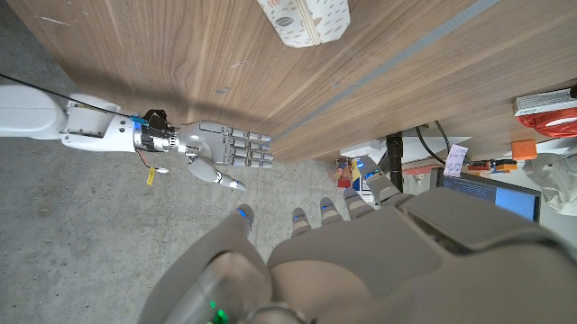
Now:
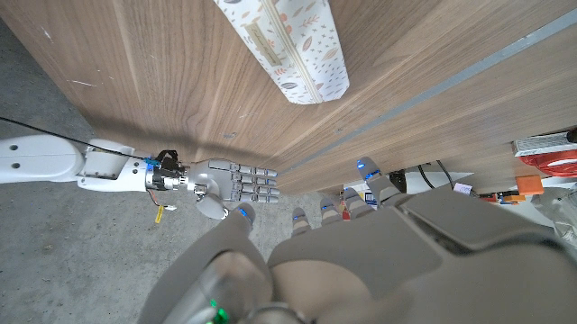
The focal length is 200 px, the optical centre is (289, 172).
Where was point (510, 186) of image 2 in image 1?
[505, 152]
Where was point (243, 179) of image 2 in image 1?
[236, 143]
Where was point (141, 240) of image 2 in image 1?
[139, 205]
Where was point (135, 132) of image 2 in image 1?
[121, 87]
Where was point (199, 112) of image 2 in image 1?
[188, 61]
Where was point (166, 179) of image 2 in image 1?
[155, 139]
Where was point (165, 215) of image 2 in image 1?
[160, 180]
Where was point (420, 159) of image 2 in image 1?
[418, 120]
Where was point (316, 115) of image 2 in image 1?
[314, 64]
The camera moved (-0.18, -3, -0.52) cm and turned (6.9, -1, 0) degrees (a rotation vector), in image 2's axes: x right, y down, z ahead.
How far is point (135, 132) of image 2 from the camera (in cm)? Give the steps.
Same point in image 1: (121, 87)
Lens distortion: small, but non-square pixels can throw off triangulation
Depth ≈ 44.8 cm
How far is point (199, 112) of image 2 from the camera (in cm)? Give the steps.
Same point in image 1: (188, 61)
Lens distortion: small, but non-square pixels can throw off triangulation
Depth ≈ 35.0 cm
